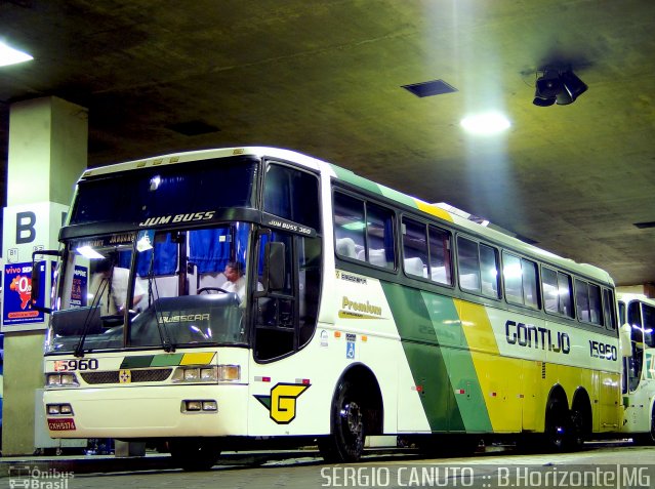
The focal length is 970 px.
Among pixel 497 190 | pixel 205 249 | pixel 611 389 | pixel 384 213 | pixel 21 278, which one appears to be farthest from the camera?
pixel 497 190

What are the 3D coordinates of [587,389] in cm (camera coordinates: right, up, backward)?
(483, -268, -1803)

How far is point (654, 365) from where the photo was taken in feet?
69.6

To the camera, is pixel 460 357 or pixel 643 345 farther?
pixel 643 345

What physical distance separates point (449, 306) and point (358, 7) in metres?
4.19

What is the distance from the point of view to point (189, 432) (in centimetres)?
940

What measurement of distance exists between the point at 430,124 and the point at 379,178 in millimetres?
4343

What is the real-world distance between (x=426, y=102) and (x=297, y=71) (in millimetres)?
2597

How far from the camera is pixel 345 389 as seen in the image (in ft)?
35.6

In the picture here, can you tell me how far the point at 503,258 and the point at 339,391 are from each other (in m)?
5.63

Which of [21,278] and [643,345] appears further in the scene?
[643,345]

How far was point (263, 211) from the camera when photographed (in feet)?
32.2

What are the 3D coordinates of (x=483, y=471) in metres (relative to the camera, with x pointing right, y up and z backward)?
(1.49, -2.17, -9.32)

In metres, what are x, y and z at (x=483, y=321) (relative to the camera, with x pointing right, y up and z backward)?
(2.30, -1.13, -14.33)

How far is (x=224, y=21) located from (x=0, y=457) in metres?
7.36

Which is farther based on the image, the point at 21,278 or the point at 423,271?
the point at 21,278

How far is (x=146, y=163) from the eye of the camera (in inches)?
419

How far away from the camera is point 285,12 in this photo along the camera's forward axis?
41.2 ft

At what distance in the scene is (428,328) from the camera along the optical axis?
12741 millimetres

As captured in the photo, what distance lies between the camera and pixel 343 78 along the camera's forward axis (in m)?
15.0

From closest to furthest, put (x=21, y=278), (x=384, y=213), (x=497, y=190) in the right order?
(x=384, y=213)
(x=21, y=278)
(x=497, y=190)

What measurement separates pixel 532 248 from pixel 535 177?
498cm

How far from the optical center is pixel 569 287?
17982 millimetres
